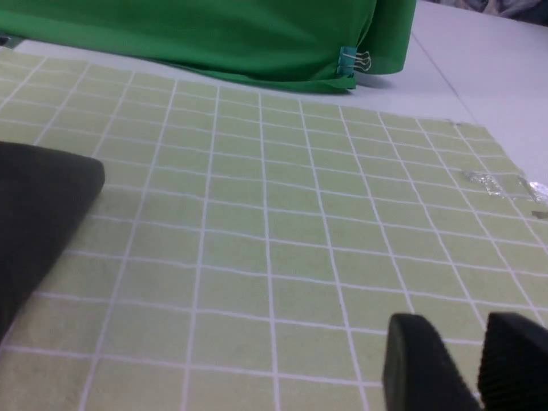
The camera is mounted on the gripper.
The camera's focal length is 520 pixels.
whats closer to the camera the binder clip located at (354, 60) or the spot at pixel (354, 192) the spot at pixel (354, 192)
whats closer to the camera the green coffee tablecloth located at (293, 228) or the spot at pixel (150, 80) the green coffee tablecloth located at (293, 228)
whats closer to the camera the spot at pixel (429, 204) or the spot at pixel (375, 248) the spot at pixel (375, 248)
whats closer to the camera the spot at pixel (177, 285) or the spot at pixel (317, 257) the spot at pixel (177, 285)
dist the binder clip located at (354, 60) to the green coffee tablecloth located at (293, 228)? 33.1 centimeters
Give me the range from the camera to the spot at pixel (135, 43). 62.4 centimeters
Estimate the real-world distance between the spot at pixel (354, 192) and the spot at pixel (177, 285). 20.2 centimeters
